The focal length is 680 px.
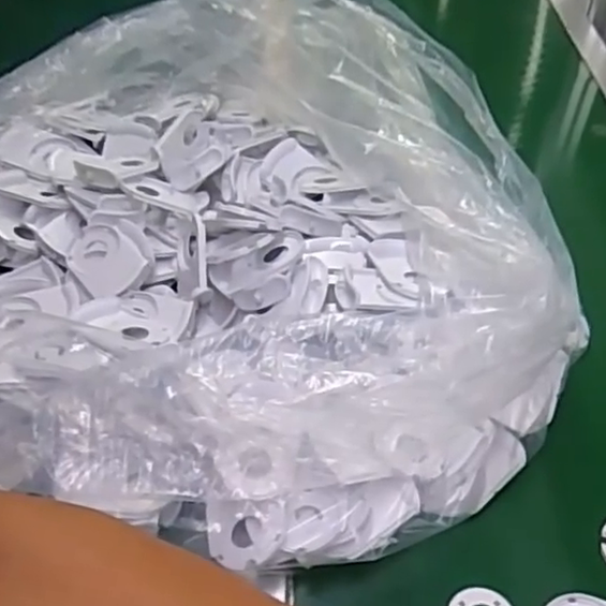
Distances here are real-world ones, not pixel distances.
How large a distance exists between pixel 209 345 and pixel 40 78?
458mm

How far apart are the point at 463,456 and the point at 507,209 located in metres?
0.217

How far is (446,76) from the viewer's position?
0.682 metres

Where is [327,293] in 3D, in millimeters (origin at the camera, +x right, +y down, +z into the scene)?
(20, -6, 582)

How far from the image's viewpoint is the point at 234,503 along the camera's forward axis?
43.7 centimetres

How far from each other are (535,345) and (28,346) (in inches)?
15.42

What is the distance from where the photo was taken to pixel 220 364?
465mm

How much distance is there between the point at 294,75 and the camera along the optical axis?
2.661ft

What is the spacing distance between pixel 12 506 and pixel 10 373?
0.237 m

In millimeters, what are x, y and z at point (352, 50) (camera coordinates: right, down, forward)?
(54, -276, 800)

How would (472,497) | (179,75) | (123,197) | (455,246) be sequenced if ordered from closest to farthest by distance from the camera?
(472,497) → (455,246) → (123,197) → (179,75)

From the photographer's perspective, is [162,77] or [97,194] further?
[162,77]

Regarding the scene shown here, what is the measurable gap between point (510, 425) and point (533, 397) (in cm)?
2.7

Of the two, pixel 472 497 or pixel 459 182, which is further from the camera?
pixel 459 182

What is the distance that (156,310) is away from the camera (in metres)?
0.577

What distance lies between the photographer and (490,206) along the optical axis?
0.558 meters

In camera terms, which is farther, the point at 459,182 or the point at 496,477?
the point at 459,182

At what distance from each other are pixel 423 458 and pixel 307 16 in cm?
59.1

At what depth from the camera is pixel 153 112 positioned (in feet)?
2.741

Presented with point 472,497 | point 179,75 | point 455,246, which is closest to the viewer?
point 472,497

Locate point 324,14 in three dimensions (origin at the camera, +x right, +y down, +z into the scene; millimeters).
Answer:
(24, -333, 846)

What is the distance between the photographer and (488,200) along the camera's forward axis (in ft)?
1.866

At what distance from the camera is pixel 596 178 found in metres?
0.911
